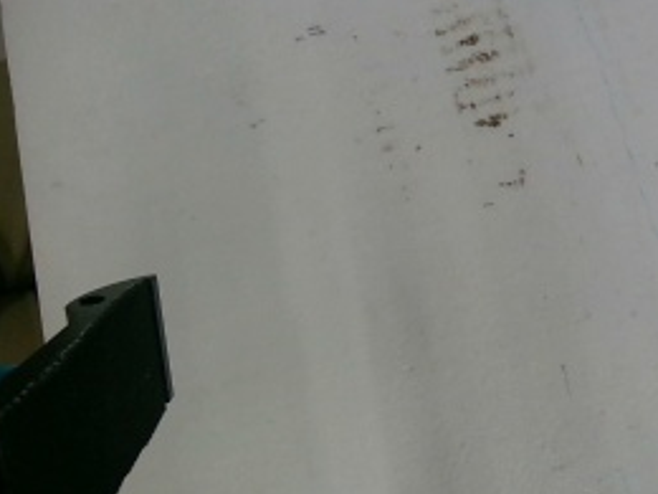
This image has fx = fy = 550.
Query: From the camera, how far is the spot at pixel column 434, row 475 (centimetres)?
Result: About 24.4 cm
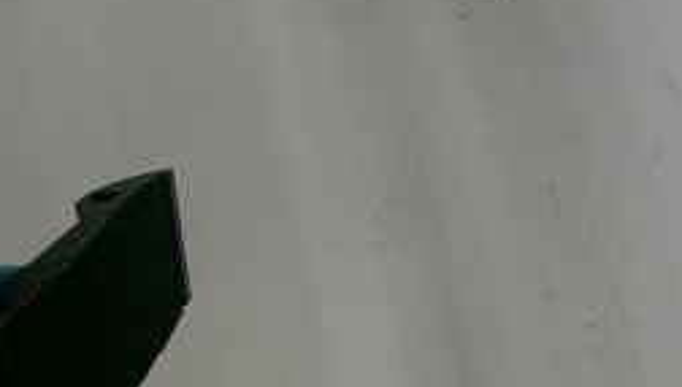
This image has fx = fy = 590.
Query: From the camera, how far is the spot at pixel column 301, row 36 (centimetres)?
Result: About 25.7 cm
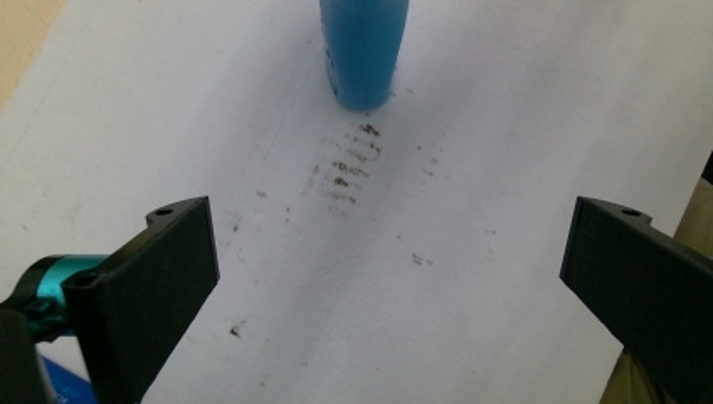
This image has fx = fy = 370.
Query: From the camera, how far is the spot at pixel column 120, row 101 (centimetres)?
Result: About 28.4 cm
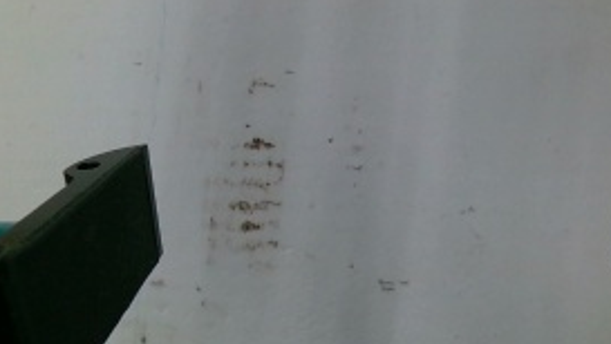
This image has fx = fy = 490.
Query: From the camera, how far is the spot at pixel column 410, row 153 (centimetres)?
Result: About 26.0 cm
